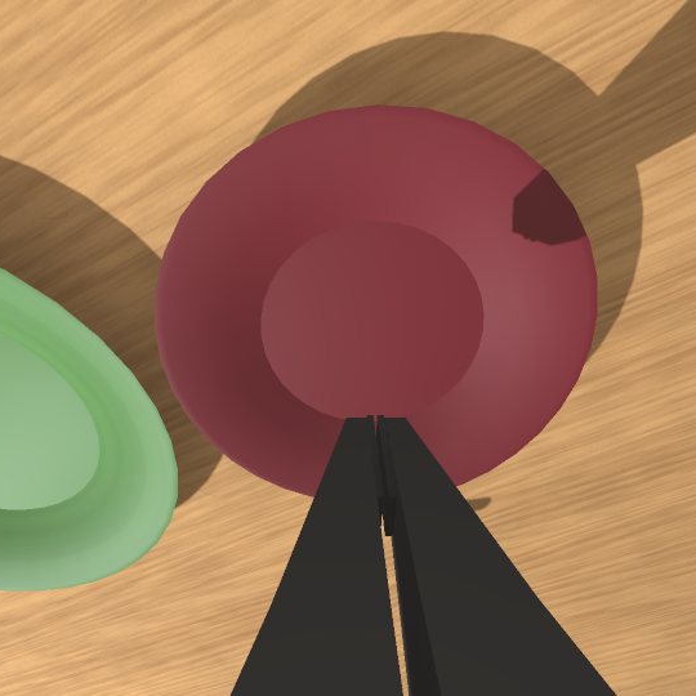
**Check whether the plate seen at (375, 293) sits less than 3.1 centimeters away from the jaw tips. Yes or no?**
no

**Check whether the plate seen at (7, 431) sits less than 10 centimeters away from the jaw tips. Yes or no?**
no

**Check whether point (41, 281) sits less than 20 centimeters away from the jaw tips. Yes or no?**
yes

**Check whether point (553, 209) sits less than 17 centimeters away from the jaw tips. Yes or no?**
yes

